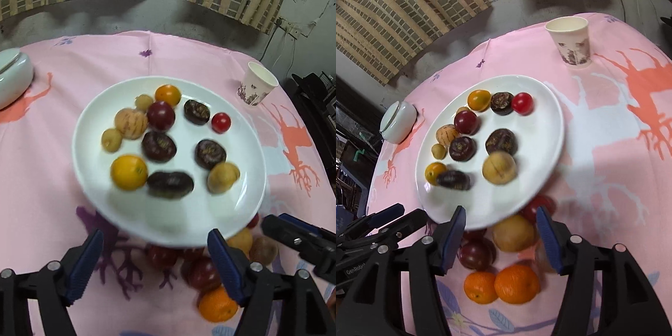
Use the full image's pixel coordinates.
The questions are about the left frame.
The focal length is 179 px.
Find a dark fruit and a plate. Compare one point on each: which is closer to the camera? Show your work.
Dark fruit: pixel (171, 184), depth ≈ 17.9 cm
Plate: pixel (238, 209), depth ≈ 20.2 cm
Compare the depths: 17.9 < 20.2
Answer: dark fruit
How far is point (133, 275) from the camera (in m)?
0.169
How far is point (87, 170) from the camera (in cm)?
18.2
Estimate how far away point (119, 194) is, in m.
0.194
